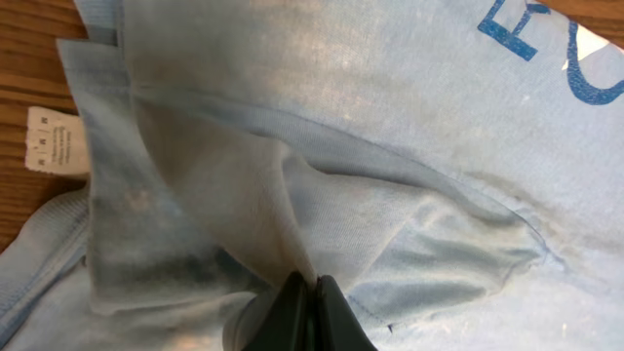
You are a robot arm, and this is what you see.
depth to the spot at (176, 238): 13.4 centimetres.
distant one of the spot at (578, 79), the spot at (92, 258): The spot at (578, 79).
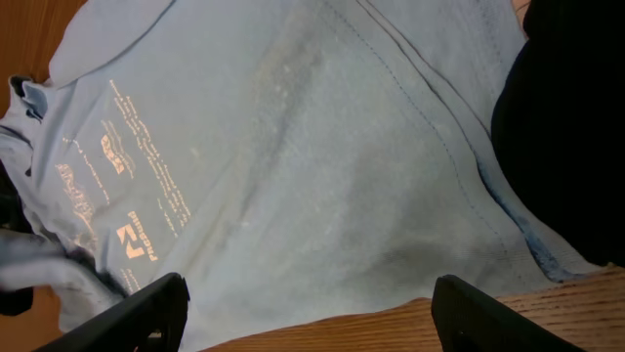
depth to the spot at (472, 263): 14.5 centimetres.
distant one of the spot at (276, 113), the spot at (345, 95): The spot at (276, 113).
